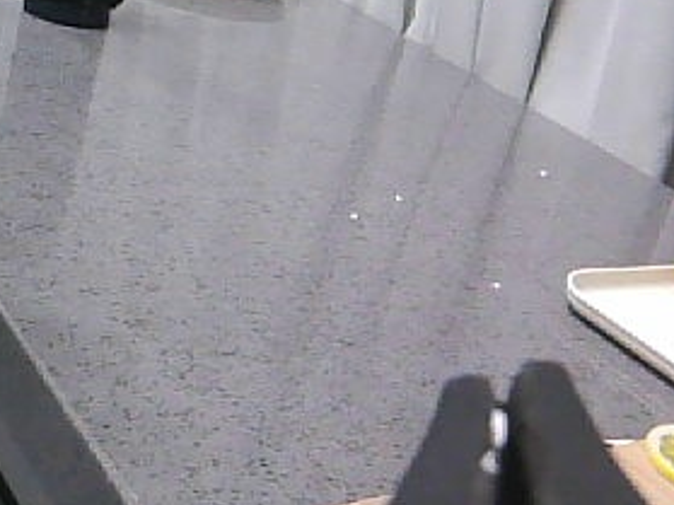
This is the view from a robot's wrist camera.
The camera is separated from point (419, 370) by 0.590 m.
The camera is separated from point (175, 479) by 0.463 m.
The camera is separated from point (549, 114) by 1.186 m.
